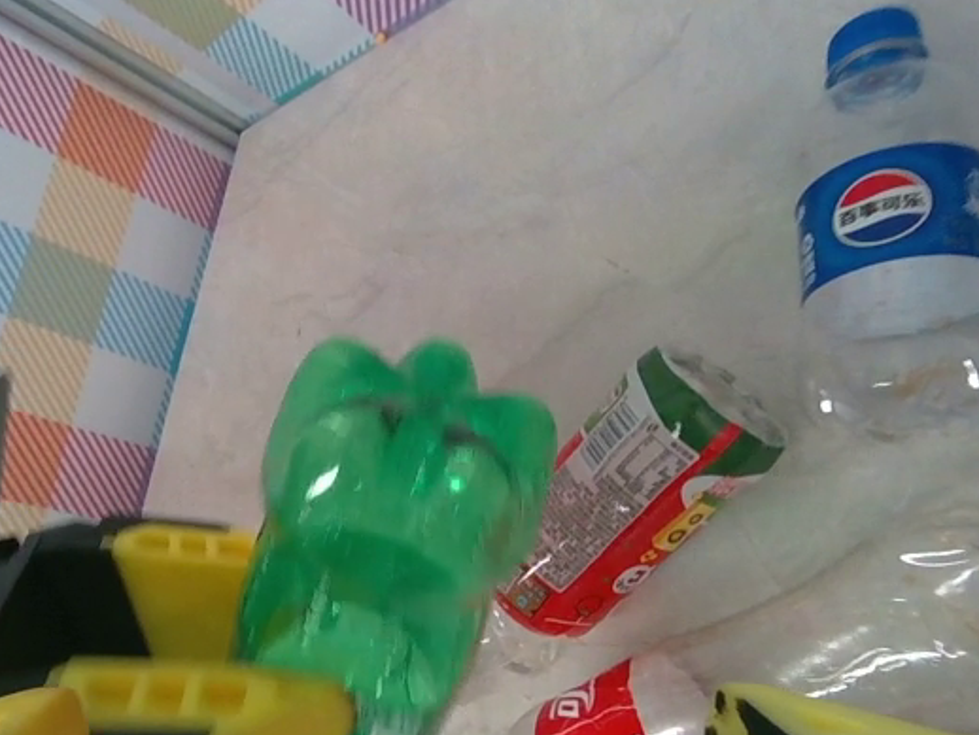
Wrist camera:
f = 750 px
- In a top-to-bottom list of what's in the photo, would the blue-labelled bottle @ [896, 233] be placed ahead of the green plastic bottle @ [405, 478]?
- Yes.
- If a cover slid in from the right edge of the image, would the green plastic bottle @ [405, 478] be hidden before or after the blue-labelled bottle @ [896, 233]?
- After.
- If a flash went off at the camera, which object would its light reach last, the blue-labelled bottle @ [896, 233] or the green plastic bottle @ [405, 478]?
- The blue-labelled bottle.
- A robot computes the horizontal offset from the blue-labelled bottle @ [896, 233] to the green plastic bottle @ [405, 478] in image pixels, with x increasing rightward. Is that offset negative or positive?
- Negative.
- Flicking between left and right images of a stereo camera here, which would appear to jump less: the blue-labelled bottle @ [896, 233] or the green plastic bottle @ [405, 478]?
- The blue-labelled bottle.
